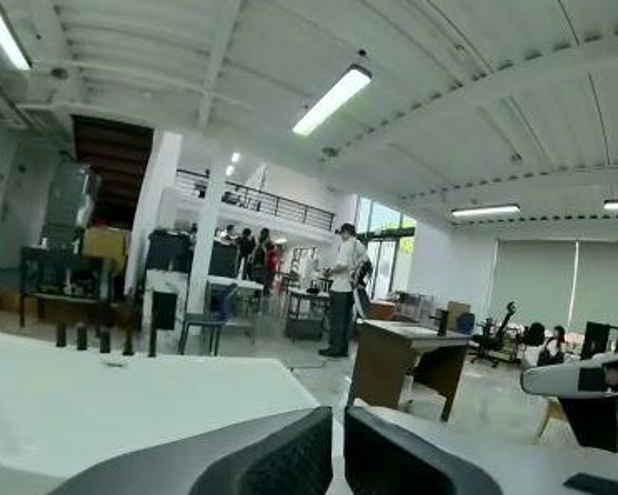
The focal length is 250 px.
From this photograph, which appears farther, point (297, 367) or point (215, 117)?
point (215, 117)

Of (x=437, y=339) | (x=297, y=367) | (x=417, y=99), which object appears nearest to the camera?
(x=437, y=339)

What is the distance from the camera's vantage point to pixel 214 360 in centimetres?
103.7

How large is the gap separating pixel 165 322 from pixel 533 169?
15.667 feet

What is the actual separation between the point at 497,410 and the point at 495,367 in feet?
6.828

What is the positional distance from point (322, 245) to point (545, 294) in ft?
14.713

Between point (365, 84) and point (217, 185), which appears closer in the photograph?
point (365, 84)

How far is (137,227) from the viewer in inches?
120.27

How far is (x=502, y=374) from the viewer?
289.3 cm

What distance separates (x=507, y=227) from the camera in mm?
4135

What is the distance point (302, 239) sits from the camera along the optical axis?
482.8cm

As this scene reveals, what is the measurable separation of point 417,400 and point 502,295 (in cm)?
384.7

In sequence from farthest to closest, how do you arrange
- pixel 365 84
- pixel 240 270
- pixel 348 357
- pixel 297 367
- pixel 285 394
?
pixel 240 270, pixel 348 357, pixel 297 367, pixel 365 84, pixel 285 394

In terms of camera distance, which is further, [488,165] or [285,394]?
[488,165]

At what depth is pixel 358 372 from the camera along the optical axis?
1616 millimetres

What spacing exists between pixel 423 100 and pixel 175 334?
350.0cm

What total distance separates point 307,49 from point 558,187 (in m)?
3.266

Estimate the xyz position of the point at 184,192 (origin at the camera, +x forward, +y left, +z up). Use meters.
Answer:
(5.024, 2.586, 1.173)

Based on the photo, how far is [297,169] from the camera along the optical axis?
12.708 ft

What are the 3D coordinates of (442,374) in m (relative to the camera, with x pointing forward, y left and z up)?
(1.721, -1.091, -1.030)

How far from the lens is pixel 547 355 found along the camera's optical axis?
2.705 meters

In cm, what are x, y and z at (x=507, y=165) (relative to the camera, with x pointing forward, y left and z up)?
(266.6, -252.7, 115.0)

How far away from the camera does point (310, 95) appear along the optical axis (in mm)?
2518
